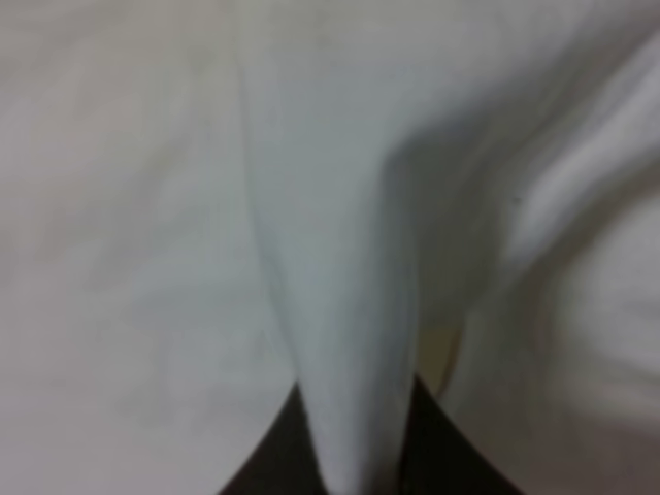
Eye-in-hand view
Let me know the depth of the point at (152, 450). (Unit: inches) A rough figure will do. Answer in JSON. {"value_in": 9}
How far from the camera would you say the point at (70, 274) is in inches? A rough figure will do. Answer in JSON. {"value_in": 9}
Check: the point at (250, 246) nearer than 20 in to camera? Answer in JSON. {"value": true}
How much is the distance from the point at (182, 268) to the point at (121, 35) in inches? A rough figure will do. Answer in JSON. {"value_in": 3}
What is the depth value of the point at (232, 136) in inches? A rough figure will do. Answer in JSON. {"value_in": 8}
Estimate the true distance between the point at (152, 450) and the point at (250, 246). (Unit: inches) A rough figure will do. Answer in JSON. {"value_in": 4}
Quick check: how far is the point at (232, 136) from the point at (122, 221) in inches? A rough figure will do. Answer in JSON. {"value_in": 2}
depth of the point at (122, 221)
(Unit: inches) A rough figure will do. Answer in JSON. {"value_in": 9}
